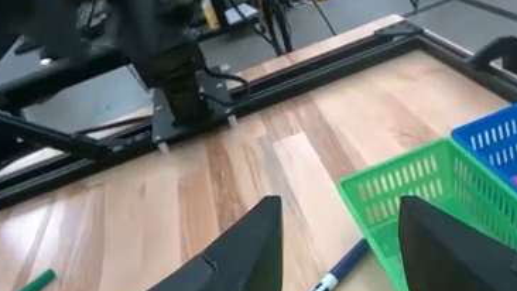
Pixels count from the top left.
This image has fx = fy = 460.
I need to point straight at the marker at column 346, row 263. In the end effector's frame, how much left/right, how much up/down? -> right: 3.1 cm, then down: 18.3 cm
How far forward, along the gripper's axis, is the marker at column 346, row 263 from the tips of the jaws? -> 22.5 cm
